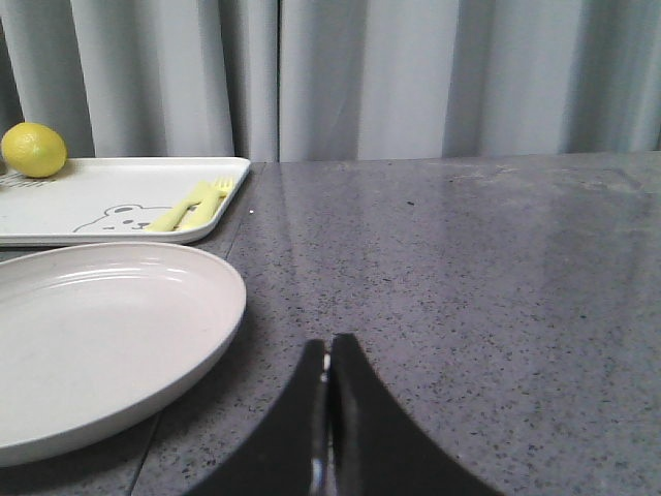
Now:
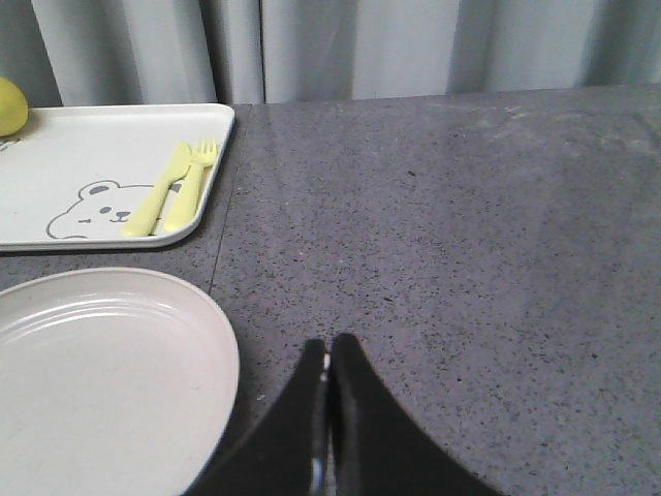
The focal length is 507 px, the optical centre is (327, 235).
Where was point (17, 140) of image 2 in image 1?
[52, 180]
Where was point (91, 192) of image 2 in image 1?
[116, 211]
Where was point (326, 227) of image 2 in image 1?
[331, 234]
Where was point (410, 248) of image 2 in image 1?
[408, 248]
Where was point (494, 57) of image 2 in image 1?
[484, 128]
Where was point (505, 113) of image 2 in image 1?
[496, 168]
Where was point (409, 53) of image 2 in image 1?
[407, 121]
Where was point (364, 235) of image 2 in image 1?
[365, 239]
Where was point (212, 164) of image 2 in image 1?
[226, 194]
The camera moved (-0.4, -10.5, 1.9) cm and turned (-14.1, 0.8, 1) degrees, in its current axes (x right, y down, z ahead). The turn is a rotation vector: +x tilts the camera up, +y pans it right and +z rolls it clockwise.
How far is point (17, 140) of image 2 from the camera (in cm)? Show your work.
Same point in image 1: (52, 180)
Lens distortion: small
Without the rotation = (52, 180) rotated by (14.1, -0.8, -1) degrees = (24, 52)
Disparity in y = 52 - 140 = -88 px
Pixels from centre = 52 - 235 = -183 px
Depth = (focal length * move down - pixels from centre * move ahead) / disparity = (507 * (-10.5) - (-183) * 1.9) / (-88) = (-5323.5 - (-347.7)) / (-88) = -4975.8 / (-88) = 56.5 cm
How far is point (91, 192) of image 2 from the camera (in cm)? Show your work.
Same point in image 1: (116, 211)
Lens distortion: small
Without the rotation = (116, 211) rotated by (14.1, -0.8, -1) degrees = (97, 85)
Disparity in y = 85 - 192 = -107 px
Pixels from centre = 85 - 235 = -150 px
Depth = (focal length * move down - pixels from centre * move ahead) / disparity = (507 * (-10.5) - (-150) * 1.9) / (-107) = (-5323.5 - (-285)) / (-107) = -5038.5 / (-107) = 47.1 cm
